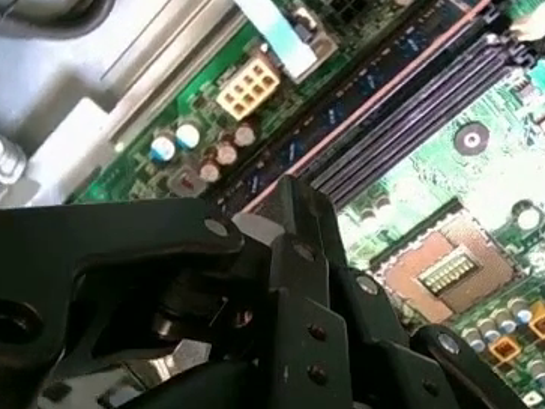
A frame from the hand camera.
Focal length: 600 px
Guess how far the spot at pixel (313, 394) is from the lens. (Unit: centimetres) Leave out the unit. 7.6
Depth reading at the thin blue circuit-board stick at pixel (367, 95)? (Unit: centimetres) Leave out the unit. 16.4
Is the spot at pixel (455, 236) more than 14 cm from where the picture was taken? yes
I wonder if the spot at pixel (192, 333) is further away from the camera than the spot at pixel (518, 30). no
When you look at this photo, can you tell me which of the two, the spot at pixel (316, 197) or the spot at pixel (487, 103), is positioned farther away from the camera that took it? spot at pixel (487, 103)
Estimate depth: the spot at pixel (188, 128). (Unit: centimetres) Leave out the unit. 19.4
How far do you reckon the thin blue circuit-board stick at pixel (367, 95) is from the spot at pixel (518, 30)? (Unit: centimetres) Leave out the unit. 5.0
